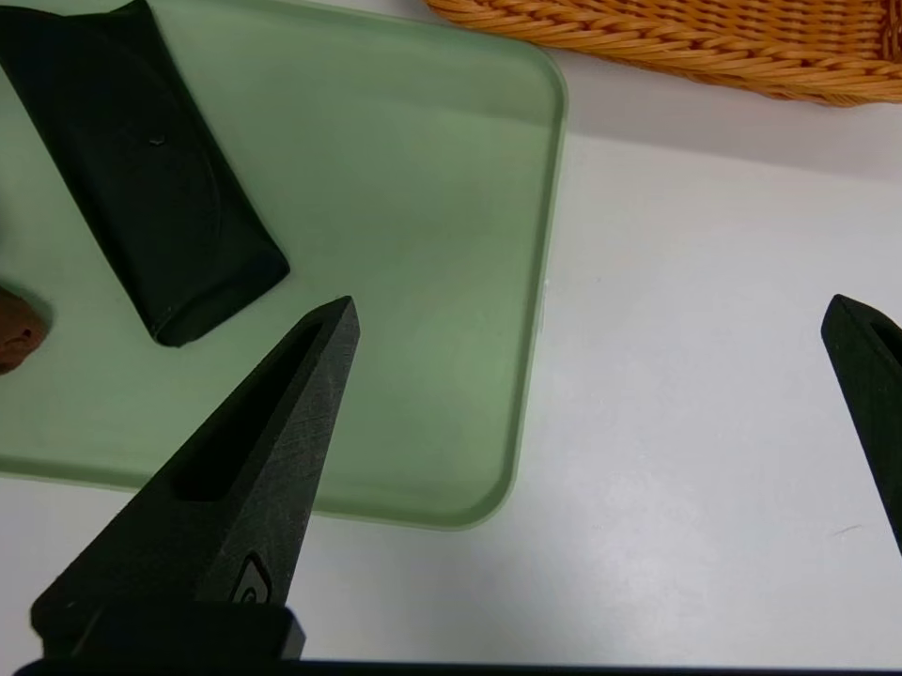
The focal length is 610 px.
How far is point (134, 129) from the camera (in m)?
0.298
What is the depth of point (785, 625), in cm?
35.2
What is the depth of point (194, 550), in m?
0.062
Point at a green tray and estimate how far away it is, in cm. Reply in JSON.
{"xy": [399, 283], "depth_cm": 33.9}
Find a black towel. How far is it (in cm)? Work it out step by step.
Position in the image: (137, 178)
Endpoints: (67, 185), (199, 112)
Size in pixels = √((199 − 67)² + (185 − 112)²) = 151 px
Physical size ≈ 7.2 cm
Distance from the camera = focal length × physical size ÷ size in pixels = 610 × 7.2 ÷ 151 = 29.1 cm
